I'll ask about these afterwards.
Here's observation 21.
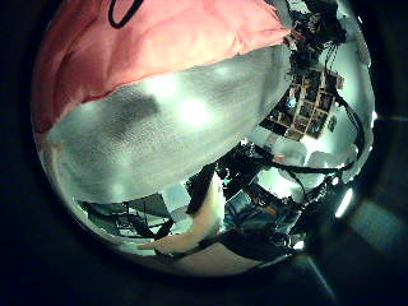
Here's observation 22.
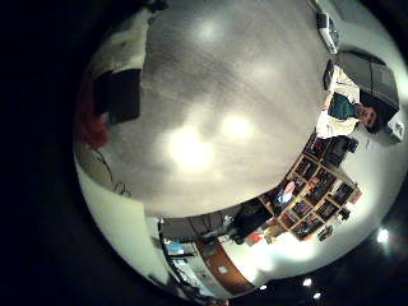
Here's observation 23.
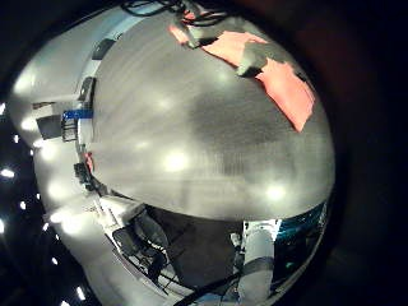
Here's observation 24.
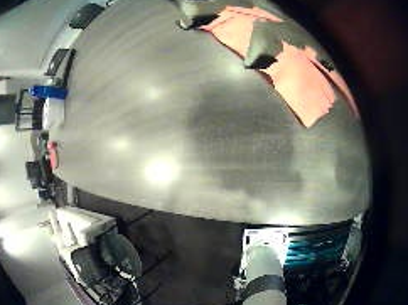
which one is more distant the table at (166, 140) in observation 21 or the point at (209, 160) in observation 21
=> The point at (209, 160) in observation 21
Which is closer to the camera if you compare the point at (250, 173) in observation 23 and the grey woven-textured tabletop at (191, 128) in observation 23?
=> The point at (250, 173) in observation 23
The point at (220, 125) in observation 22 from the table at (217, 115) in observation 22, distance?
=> 1.8 centimeters
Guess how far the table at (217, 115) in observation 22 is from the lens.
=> 13.6 centimeters
